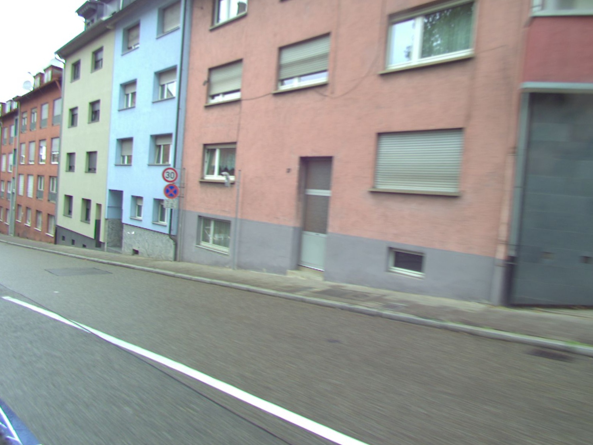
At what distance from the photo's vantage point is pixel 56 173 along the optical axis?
95.3 ft

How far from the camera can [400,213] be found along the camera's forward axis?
8.92 metres

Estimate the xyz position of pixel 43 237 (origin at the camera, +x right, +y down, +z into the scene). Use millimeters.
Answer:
(-19192, 1077, 31145)

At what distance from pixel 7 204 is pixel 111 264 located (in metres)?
32.9

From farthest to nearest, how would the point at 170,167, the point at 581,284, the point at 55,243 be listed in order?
the point at 55,243, the point at 170,167, the point at 581,284

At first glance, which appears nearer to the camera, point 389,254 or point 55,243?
point 389,254

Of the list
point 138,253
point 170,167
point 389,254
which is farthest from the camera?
point 138,253

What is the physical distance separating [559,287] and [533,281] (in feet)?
1.32

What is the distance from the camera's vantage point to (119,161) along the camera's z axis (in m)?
21.1

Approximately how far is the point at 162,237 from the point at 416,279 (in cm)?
1172

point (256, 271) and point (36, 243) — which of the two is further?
point (36, 243)

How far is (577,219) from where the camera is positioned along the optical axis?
674 centimetres

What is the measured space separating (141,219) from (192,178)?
16.2 feet

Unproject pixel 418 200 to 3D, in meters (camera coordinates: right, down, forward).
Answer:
(2.70, -0.47, 8.61)

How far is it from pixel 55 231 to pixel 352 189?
2570cm

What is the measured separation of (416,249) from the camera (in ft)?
28.3

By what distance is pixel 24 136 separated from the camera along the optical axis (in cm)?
3679

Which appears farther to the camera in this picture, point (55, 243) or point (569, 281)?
point (55, 243)

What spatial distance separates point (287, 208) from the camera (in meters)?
11.6

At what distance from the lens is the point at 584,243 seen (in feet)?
21.8

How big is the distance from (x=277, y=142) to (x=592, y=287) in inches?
336

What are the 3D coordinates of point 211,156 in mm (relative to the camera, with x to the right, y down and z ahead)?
(-3225, -2462, 15325)

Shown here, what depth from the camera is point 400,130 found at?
898 centimetres
